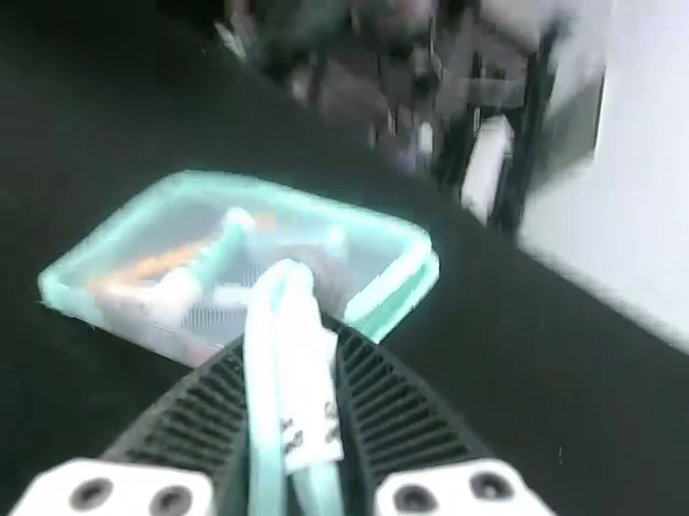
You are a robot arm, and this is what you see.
How far away does the spot at pixel column 171, row 36 sit from the point where this was shot? 16.5 inches
What's the range from the camera to the spot at pixel column 556, row 500? 14.9 inches
Does the spot at pixel column 88, row 348 fall at a range of less than 20 inches from the camera? (Y/N) Y
What is the depth value of the spot at pixel column 50, row 443? 11.4 inches
